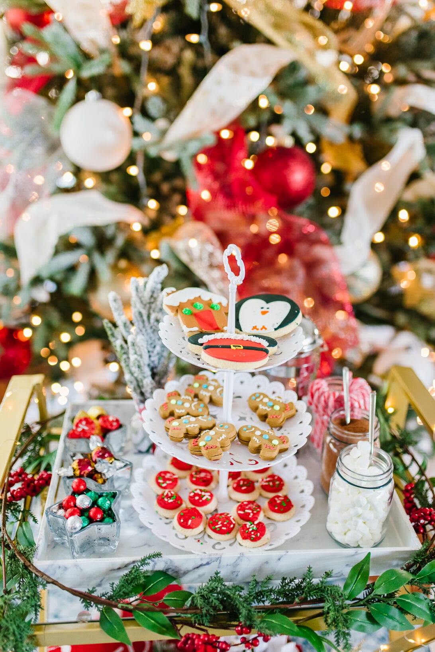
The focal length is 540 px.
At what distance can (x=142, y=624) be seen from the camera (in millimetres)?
828

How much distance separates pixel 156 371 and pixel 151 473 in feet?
0.70

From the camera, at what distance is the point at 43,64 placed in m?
1.67

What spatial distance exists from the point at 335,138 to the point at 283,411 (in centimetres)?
110

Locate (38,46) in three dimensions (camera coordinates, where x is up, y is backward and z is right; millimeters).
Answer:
(818, -1574, -524)

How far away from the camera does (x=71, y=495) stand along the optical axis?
92 centimetres

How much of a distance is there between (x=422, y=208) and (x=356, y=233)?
1.00 feet

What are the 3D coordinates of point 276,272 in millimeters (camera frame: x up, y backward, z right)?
(177, -1767, 193)

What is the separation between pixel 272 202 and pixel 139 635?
1.29 m

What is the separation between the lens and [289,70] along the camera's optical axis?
1682 mm

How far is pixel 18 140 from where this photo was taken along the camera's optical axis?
1.68 meters

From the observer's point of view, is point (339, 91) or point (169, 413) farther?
point (339, 91)

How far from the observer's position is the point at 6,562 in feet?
2.88

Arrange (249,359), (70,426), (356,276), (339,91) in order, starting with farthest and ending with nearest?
1. (356,276)
2. (339,91)
3. (70,426)
4. (249,359)

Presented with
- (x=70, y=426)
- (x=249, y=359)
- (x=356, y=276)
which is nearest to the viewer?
(x=249, y=359)

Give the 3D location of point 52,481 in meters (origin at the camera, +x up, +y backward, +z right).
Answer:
(-0.30, -1.03, -0.32)

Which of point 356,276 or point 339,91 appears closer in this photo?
point 339,91

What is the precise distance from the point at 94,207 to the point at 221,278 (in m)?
0.48

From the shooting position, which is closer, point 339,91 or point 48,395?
point 339,91

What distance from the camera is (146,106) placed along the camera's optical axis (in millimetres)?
1682

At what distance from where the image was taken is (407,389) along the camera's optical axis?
48.2 inches

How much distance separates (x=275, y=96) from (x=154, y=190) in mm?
557

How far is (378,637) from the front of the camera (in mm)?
1124
